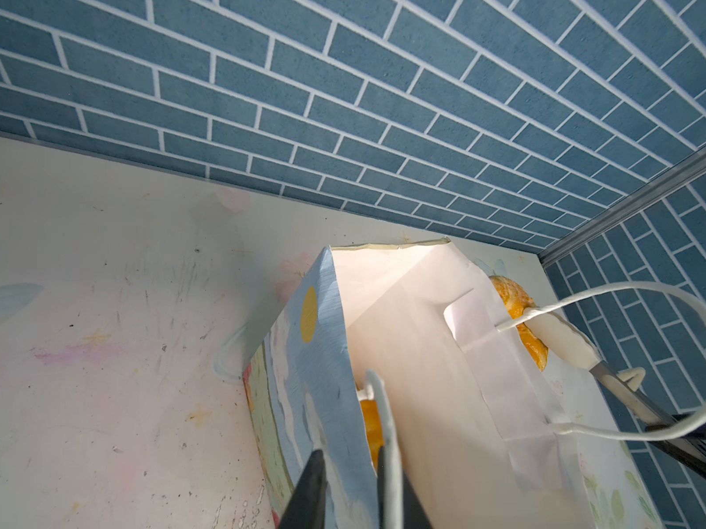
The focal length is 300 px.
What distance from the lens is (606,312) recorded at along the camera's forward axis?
29.20 inches

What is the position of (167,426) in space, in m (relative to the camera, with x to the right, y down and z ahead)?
(-0.198, 0.162, 0.305)

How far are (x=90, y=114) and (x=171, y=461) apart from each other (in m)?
0.43

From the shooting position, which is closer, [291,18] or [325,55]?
[291,18]

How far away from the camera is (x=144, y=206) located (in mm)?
421

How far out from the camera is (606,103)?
0.51 meters

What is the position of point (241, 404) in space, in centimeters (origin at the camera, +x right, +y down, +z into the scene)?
(-13.4, 15.7, 34.5)

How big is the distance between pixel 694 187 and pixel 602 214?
15.2cm

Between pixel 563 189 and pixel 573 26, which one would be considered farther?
pixel 563 189

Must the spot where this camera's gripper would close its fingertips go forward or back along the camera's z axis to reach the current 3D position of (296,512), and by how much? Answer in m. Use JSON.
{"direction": "back", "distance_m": 0.026}

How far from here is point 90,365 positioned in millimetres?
304

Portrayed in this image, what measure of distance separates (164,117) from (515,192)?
0.66 metres

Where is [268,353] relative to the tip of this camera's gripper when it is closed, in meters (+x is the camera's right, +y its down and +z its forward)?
(-0.068, 0.012, 0.151)

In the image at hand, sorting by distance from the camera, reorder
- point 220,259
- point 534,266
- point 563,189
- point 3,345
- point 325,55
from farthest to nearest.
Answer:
1. point 534,266
2. point 563,189
3. point 220,259
4. point 325,55
5. point 3,345

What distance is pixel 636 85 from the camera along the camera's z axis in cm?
48.8

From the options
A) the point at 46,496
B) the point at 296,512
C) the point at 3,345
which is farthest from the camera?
the point at 3,345

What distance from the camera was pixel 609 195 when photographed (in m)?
0.71

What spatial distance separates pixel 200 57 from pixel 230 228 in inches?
7.93

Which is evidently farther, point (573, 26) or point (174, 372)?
point (573, 26)

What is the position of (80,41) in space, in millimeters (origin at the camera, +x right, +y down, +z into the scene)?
(-304, -232, 350)

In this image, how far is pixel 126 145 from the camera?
44.9cm

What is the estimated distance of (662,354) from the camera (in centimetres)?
64.1

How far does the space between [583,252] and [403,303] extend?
31.40 inches

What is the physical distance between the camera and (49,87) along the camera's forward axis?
380 mm

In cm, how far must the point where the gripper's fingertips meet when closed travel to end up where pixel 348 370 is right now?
3.6

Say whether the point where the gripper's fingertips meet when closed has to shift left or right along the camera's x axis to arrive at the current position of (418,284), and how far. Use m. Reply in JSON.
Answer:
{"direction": "right", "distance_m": 0.052}

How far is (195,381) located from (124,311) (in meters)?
0.11
